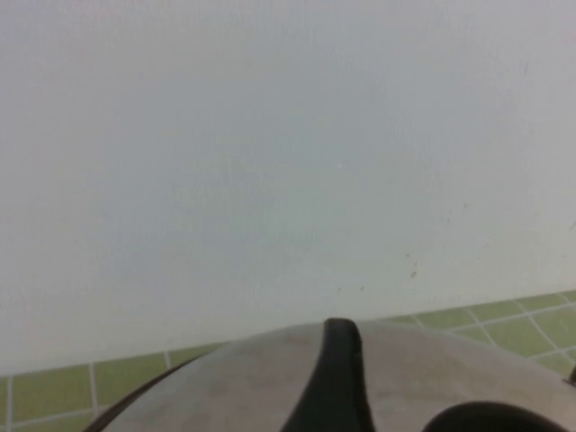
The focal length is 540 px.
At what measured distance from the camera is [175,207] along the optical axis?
1.104ft

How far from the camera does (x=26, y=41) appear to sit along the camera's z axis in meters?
0.26

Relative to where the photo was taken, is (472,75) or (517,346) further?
(517,346)

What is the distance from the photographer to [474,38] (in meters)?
0.34

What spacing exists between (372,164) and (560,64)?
146 mm

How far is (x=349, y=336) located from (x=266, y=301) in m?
0.32

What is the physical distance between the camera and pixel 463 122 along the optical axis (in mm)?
381

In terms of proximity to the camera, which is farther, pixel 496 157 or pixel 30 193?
pixel 496 157

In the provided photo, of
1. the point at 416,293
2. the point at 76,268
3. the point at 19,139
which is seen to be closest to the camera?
the point at 19,139

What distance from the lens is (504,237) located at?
471 mm

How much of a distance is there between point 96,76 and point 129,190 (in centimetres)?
7.0

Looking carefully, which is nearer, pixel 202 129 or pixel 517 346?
pixel 202 129

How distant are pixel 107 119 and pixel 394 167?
0.646 ft

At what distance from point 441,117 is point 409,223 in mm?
90

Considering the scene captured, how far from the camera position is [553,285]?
0.54 metres

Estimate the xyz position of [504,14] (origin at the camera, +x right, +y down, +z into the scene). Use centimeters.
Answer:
(13.4, -12.7, 33.3)

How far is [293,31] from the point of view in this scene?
298 mm

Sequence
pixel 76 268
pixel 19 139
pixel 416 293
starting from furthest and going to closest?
1. pixel 416 293
2. pixel 76 268
3. pixel 19 139

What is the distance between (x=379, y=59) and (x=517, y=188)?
0.19 m

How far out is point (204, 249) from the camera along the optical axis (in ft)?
1.20

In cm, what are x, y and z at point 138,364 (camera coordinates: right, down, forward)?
(-10.7, 10.4, 40.2)

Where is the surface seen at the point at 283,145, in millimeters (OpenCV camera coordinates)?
(-1, -49, 340)

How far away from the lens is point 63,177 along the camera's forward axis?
0.988 feet
